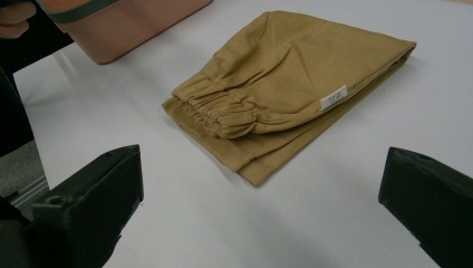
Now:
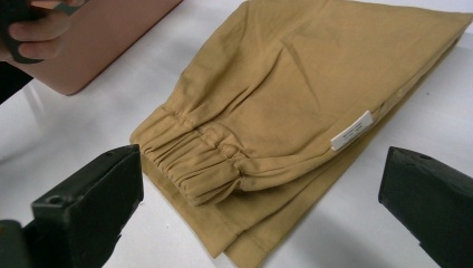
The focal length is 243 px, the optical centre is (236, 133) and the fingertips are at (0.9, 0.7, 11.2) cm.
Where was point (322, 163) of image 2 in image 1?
[313, 118]
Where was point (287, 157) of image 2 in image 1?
[289, 114]
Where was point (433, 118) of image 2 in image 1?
[387, 104]
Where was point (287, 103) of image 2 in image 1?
[291, 83]
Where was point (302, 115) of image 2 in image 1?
[301, 91]
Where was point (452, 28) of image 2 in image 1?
[401, 47]
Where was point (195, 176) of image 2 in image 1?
[228, 115]
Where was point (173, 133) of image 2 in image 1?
[209, 90]
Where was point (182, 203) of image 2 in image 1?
[208, 141]
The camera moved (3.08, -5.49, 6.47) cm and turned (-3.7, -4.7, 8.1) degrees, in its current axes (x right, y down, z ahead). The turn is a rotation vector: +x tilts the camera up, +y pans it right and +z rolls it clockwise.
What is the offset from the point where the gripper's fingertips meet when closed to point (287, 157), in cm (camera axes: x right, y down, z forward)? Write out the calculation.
In image 1: (289, 114)
Lens distortion: small
With the camera's turn undone = (289, 114) rotated by (3.7, 4.7, -8.1) degrees = (306, 89)
Disparity in y = 89 − 157 = -68 px
Pixels from centre = 89 − 133 = -44 px
Depth = (focal length × move down − pixels from centre × move ahead) / disparity = (243 × (-5.49) − (-44) × 6.47) / (-68) = (-1334.07 − (-284.68)) / (-68) = -1049.39 / (-68) = 15.4 cm
Right of the camera = (x − centre x) × depth / focal length = (287 − 236) × 15.4 / 243 = 3.2 cm
Down from the camera = (y − centre y) × depth / focal length = (157 − 133) × 15.4 / 243 = 1.5 cm
Offset = (right, down, depth) − fingertips = (3.2, 1.5, 15.4) − (0.9, 0.7, 11.2) = (2.3, 0.8, 4.2) cm
If I closed now, would that point be between the fingertips? no
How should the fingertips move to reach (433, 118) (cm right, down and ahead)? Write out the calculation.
In image 1: (387, 104)
Lens distortion: small
With the camera's turn undone = (387, 104) rotated by (3.7, 4.7, -8.1) degrees = (411, 62)
Disparity in y = 62 − 118 = -56 px
Pixels from centre = 62 − 133 = -71 px
Depth = (focal length × move down − pixels from centre × move ahead) / disparity = (243 × (-5.49) − (-71) × 6.47) / (-56) = (-1334.07 − (-459.37)) / (-56) = -874.7 / (-56) = 15.6 cm
Right of the camera ≈ 12.8 cm
Down from the camera ≈ -1.0 cm
Offset = (right, down, depth) − fingertips = (12.8, -1.0, 15.6) − (0.9, 0.7, 11.2) = (11.9, -1.7, 4.4) cm
If I closed now, would that point be between the fingertips? no
